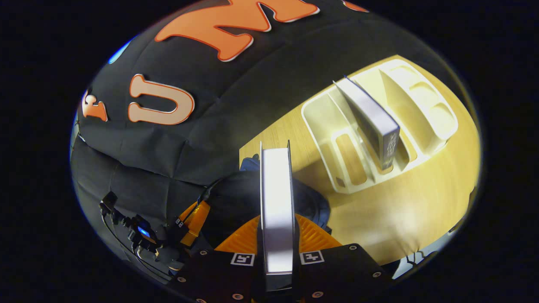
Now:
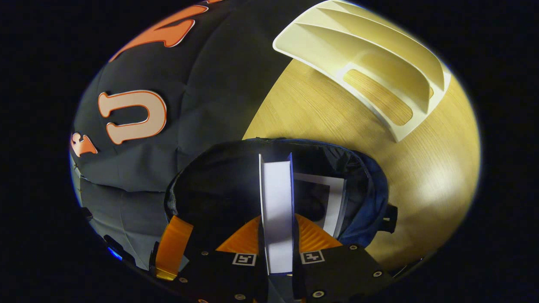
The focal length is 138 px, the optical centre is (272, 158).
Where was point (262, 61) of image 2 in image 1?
[284, 97]
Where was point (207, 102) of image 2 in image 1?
[228, 115]
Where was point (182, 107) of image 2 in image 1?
[207, 113]
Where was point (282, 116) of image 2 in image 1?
[279, 144]
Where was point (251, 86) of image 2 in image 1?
[266, 112]
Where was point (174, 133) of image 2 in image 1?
[188, 128]
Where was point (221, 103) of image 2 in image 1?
[237, 119]
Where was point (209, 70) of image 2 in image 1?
[241, 93]
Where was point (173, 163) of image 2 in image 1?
[176, 152]
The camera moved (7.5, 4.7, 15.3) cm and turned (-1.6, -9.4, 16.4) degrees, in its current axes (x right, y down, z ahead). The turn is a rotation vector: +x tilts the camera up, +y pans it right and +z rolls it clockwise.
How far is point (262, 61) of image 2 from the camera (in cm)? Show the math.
Same point in image 1: (284, 97)
Lens distortion: too large to triangulate
Estimated depth ~ 33.8 cm
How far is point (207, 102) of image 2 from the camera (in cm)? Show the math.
Same point in image 1: (228, 115)
Lens distortion: too large to triangulate
Estimated depth ~ 40.1 cm
